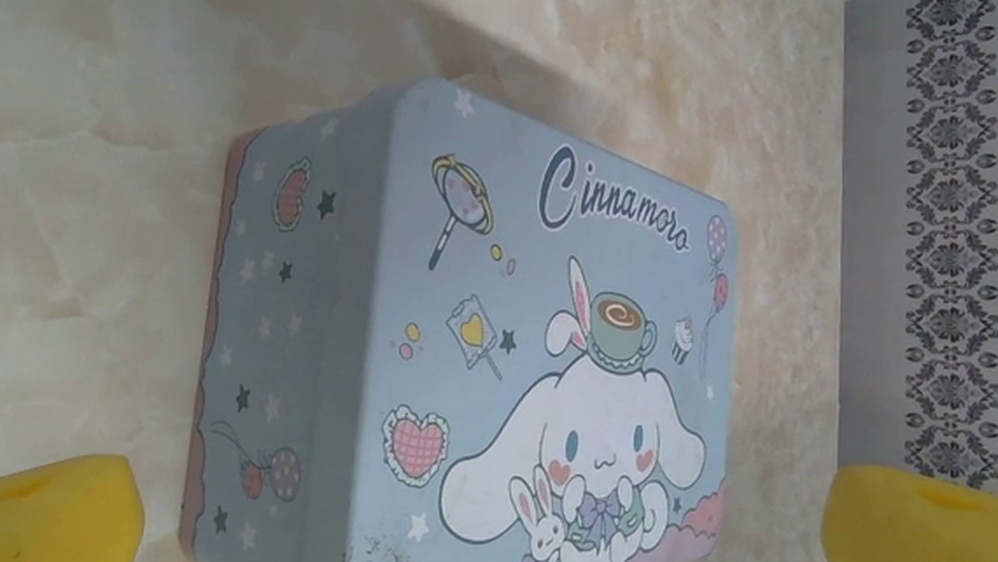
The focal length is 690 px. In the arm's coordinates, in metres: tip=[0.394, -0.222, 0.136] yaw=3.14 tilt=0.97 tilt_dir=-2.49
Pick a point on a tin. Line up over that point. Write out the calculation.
Tin: pixel (506, 396)
Spot straight below the gripper: (122, 400)
Offset right in the picture ≈ 0.058 m
Offset up in the picture ≈ 0.003 m
Picture right, in the arm's axes = (cos(yaw), sin(yaw)) = (cos(3.14), sin(3.14)) = (-1.000, 0.002)
Picture up, in the arm's axes = (-sin(yaw), cos(yaw)) = (-0.002, -1.000)
Move = offset right × picture right + offset up × picture up = 0.058 × (-1.000, 0.002) + 0.003 × (-0.002, -1.000) = (-0.058, -0.003) m
New position = tip + move = (0.394, -0.222) + (-0.058, -0.003) = (0.336, -0.225) m
Distance to move = √((-0.058)² + (-0.003)²) = 0.058 m
Lined up to begin with (within 0.02 m)? 0.058 ≥ 0.02, so no
